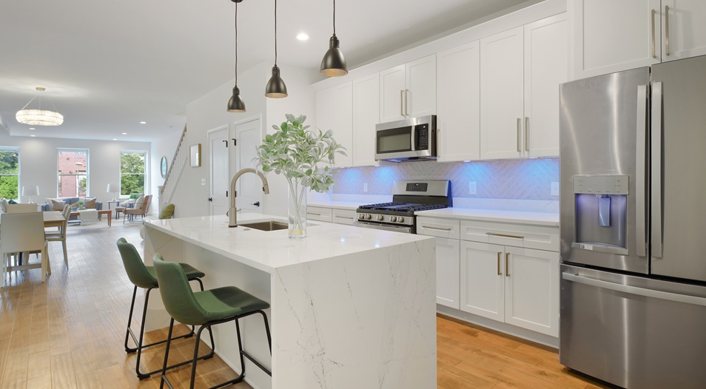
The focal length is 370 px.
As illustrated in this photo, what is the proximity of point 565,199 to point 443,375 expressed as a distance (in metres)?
1.30

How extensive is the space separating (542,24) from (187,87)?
5102 millimetres

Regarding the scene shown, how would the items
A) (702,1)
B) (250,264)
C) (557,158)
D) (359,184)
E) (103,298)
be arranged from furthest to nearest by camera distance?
(359,184)
(103,298)
(557,158)
(702,1)
(250,264)

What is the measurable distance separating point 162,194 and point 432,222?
7449 millimetres

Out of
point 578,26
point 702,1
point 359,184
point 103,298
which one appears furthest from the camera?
point 359,184

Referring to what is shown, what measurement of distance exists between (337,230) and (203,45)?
3043 mm

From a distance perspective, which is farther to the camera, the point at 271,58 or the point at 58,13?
the point at 271,58

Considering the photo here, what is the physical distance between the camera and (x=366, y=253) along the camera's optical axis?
1620 millimetres

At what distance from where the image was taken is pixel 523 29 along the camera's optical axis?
2.87 meters

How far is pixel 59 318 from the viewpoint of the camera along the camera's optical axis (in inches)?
128

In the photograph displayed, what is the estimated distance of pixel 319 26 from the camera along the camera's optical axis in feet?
11.8

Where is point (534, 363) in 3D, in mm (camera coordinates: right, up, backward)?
(1175, -1093, -2381)

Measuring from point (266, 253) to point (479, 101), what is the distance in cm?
239

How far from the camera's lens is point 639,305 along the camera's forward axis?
1.96m

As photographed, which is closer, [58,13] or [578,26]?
[578,26]

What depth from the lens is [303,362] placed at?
55.6 inches

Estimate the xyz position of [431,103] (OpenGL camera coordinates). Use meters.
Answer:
(0.76, 0.87, -3.53)

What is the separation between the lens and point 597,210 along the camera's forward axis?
2.09m

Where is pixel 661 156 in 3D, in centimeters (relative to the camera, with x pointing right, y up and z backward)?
(157, 19, -188)

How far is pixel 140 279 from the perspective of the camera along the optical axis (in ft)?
7.43

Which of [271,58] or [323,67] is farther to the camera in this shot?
[271,58]

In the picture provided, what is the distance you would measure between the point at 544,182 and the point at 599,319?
1.25 m

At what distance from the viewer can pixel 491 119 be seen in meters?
3.08
